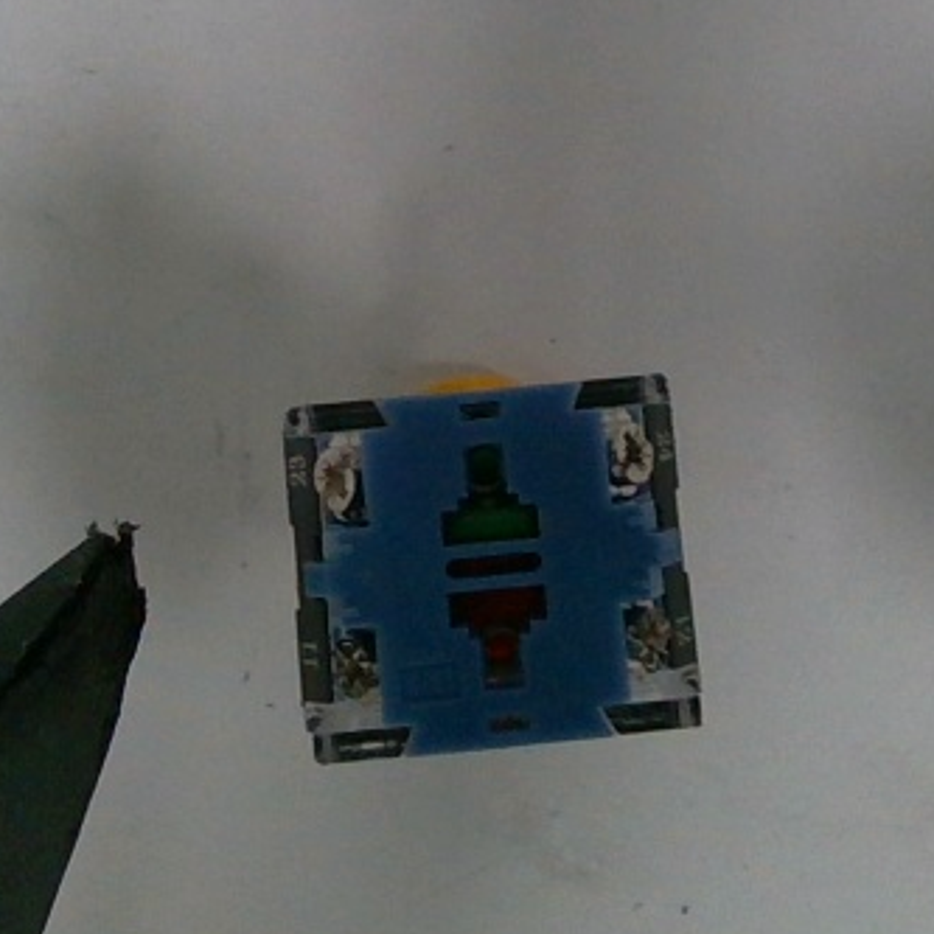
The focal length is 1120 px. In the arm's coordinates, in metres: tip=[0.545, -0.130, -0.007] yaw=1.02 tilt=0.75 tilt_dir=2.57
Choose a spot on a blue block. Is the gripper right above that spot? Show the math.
Blue block: at (489, 570)
Where the gripper would land: (574, 542)
Error right in the image ≈ -0.007 m
Error up in the image ≈ -0.003 m
Image right, in the arm's axes = (cos(yaw), sin(yaw)) = (cos(1.02), sin(1.02)) = (0.523, 0.852)
Image up, in the arm's axes = (-sin(yaw), cos(yaw)) = (-0.852, 0.523)
Move = error right × image right + error up × image up = -0.007 × (0.523, 0.852) + (-0.003) × (-0.852, 0.523) = (-0.001, -0.008) m
Target = tip + move = (0.545, -0.130) + (-0.001, -0.008) = (0.544, -0.138) m
Length of the move = √((-0.001)² + (-0.008)²) = 0.008 m
Lined up (within 0.02 m)? 0.008 < 0.02, so yes
